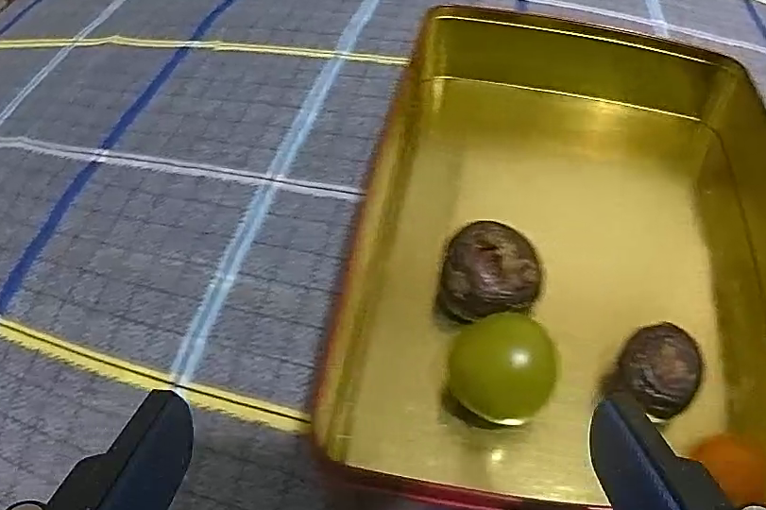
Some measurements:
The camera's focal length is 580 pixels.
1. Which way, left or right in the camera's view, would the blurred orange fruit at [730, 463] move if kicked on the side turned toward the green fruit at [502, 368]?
Right
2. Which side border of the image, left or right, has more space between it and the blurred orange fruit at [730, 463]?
Left
